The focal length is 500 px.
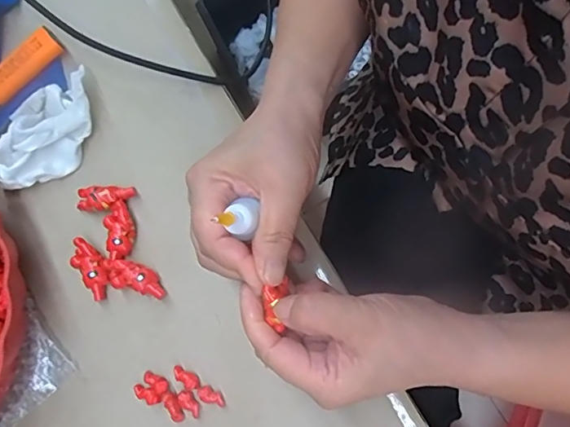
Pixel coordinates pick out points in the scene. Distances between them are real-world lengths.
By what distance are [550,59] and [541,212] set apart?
0.253 ft

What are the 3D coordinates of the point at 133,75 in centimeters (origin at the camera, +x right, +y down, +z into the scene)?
(-11.3, -10.3, 37.6)

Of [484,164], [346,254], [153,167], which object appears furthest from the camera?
[346,254]

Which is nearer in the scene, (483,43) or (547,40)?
(547,40)

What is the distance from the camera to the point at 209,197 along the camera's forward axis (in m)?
0.268

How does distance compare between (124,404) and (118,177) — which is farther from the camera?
(118,177)

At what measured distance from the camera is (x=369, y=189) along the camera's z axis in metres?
0.412

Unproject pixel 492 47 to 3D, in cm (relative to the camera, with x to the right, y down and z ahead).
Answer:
(9.8, -7.8, 22.7)

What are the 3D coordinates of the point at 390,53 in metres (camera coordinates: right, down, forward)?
(0.059, -0.090, 0.276)

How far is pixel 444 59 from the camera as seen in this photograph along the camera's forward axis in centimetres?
24.6

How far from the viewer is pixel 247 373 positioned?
0.312 metres

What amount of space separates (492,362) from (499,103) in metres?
0.136

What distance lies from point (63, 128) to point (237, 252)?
0.576ft

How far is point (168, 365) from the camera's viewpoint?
319mm

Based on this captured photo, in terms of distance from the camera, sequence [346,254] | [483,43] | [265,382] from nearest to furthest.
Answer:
[483,43] < [265,382] < [346,254]

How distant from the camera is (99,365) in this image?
1.077 feet

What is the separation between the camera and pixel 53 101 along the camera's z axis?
0.364 meters

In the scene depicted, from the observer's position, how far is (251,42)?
1.171 m

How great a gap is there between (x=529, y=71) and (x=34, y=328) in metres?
0.327

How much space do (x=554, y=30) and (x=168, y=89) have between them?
0.853 ft

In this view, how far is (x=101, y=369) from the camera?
1.076 feet

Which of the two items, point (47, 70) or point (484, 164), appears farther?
point (47, 70)

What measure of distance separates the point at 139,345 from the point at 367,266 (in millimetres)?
196
